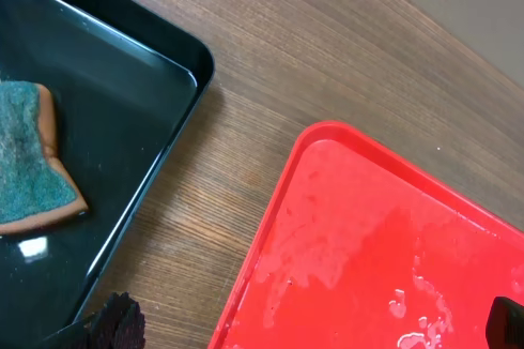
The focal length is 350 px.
Input: Could you work out how far sideways the hand must move to line up with the sponge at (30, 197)? (Unit: cm) Just the number. Positive means left.
Output: +17.4
Input: how far is the black tray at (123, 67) away from the gripper tips
(Unit: cm) Just the number.
Output: 27.5
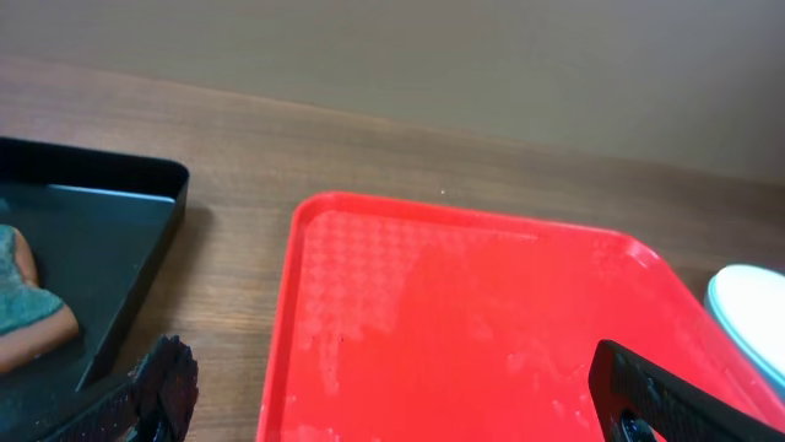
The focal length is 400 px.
Input: Could you work out how far sideways the hand must move to line up with the small black tray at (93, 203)? (Unit: cm) Just the number. Positive means left.
Output: +25.1
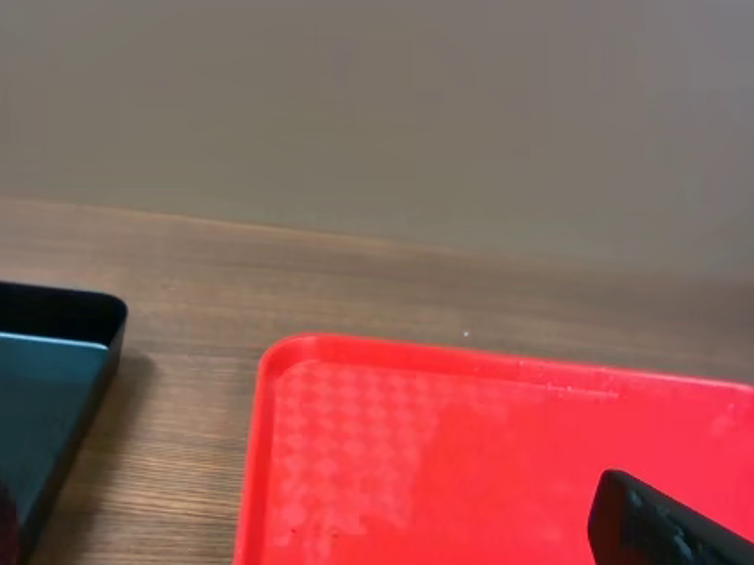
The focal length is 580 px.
Input: Could you work out how far sideways the hand must move to line up with the black tray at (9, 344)? (Unit: cm) Just the number. Positive means left.
Output: +19.5
